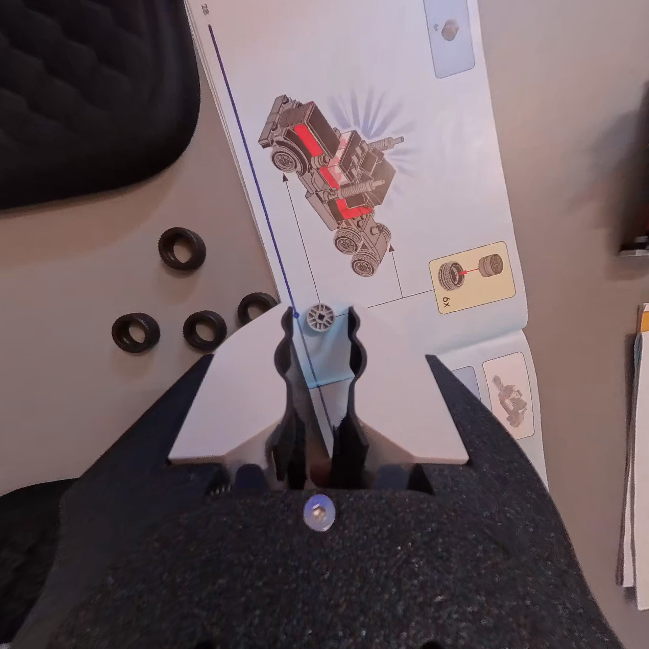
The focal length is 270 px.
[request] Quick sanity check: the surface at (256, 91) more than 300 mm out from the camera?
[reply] no
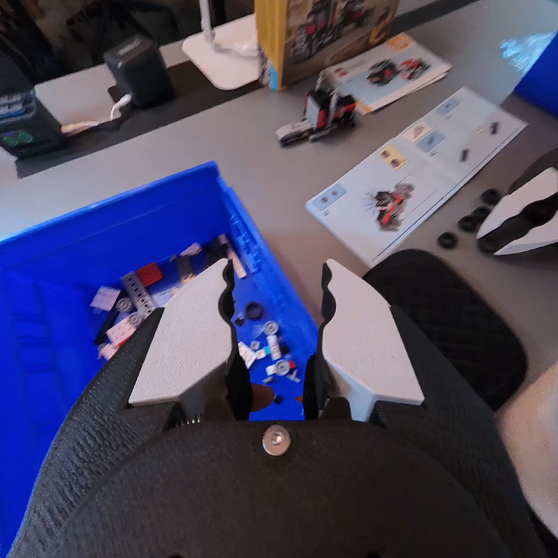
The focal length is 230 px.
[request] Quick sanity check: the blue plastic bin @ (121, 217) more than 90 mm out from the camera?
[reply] yes
